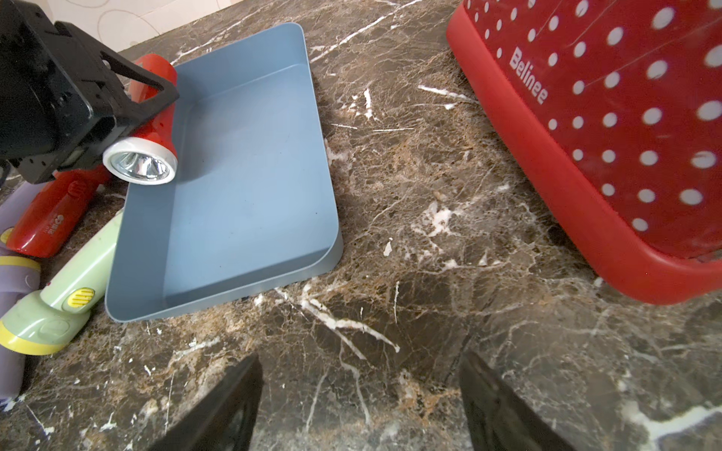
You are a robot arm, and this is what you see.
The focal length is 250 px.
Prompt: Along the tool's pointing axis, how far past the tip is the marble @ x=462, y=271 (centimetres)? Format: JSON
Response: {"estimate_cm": 8.9}

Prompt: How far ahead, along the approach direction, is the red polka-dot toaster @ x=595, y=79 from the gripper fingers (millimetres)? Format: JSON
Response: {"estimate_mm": 83}

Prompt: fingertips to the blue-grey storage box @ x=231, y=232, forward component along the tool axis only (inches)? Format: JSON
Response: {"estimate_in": 5.8}

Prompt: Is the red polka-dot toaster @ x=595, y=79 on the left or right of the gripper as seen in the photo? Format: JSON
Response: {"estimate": "right"}

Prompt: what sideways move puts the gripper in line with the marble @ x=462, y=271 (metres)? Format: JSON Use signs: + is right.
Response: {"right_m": 0.074}

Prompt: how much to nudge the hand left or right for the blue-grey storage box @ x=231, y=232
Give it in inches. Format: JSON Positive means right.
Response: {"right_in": -4.8}

